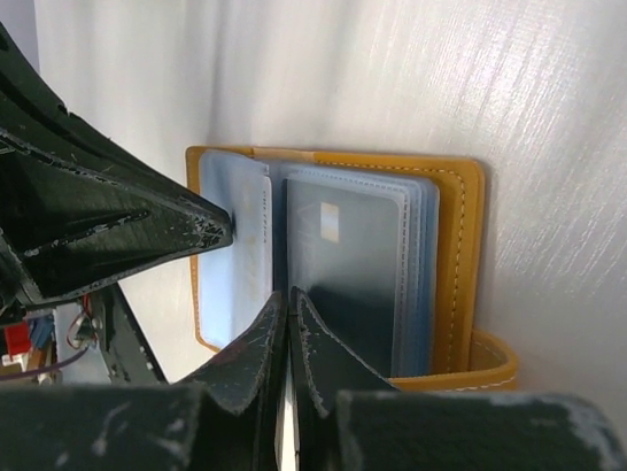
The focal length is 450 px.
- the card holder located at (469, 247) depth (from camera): 4.3 inches.
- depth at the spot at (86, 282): 7.1 inches.
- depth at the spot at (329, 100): 5.6 inches.
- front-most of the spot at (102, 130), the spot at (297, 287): The spot at (297, 287).
